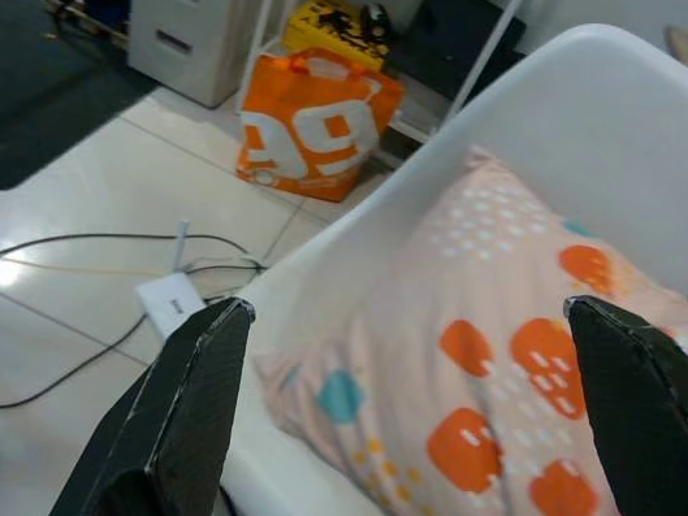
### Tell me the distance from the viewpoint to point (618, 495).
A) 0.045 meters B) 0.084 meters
B) 0.084 meters

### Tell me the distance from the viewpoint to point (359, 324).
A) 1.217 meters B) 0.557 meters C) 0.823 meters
B) 0.557 meters

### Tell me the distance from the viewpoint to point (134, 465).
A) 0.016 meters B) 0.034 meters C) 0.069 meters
C) 0.069 meters

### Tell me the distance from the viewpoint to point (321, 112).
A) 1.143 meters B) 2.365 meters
A) 1.143 meters

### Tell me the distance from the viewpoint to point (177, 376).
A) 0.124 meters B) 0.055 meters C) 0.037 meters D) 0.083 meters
D) 0.083 meters

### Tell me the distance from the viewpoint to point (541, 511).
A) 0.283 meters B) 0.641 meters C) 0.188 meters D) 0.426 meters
D) 0.426 meters

